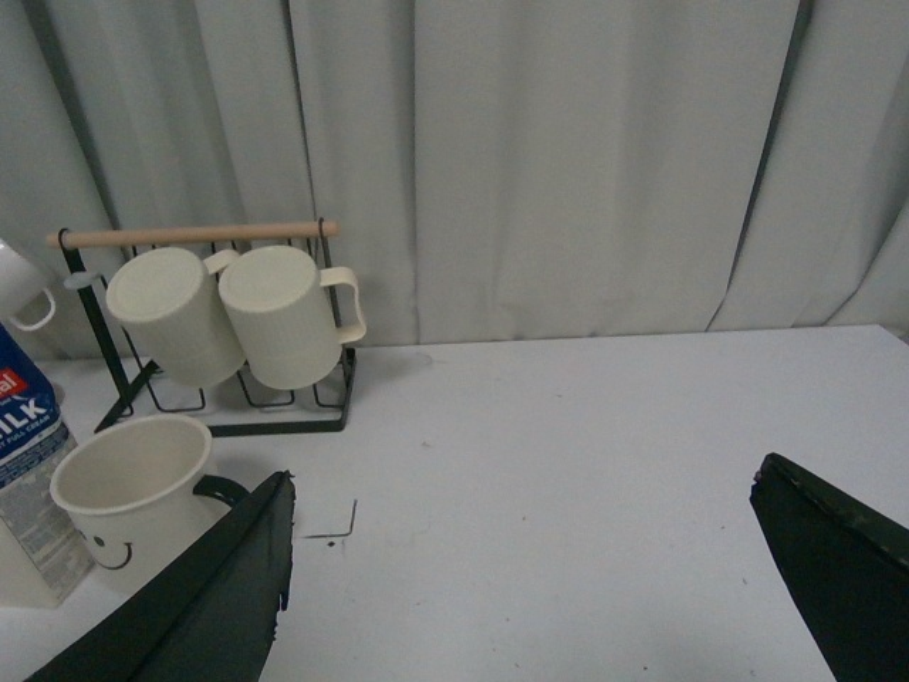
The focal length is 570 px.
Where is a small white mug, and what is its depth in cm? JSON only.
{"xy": [162, 294], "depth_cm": 42.0}
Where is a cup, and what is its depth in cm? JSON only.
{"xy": [279, 311], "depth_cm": 41.7}
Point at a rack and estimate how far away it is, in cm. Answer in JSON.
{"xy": [310, 235], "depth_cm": 48.1}
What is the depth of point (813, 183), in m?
0.54
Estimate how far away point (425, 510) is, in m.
0.44
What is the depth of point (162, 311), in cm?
41.4
